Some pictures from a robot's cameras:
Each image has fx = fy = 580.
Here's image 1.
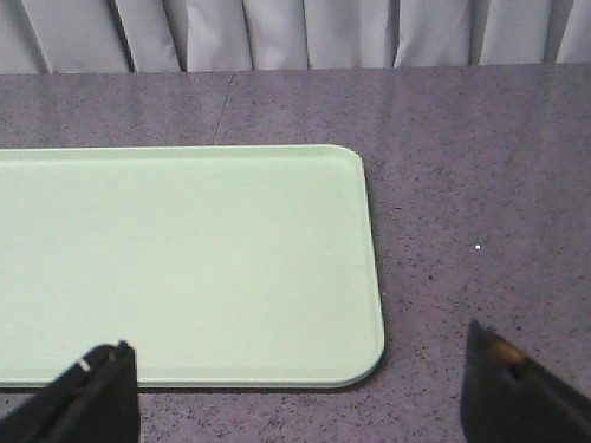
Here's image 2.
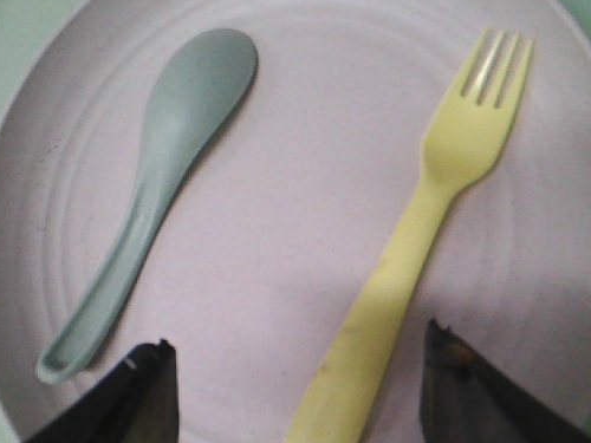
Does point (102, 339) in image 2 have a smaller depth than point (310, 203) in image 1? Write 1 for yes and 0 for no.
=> 1
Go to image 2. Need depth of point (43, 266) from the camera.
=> 0.226 m
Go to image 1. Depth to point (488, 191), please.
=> 0.497 m
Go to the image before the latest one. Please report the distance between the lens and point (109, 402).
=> 0.100 m
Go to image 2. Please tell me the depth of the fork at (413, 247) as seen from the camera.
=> 0.194 m
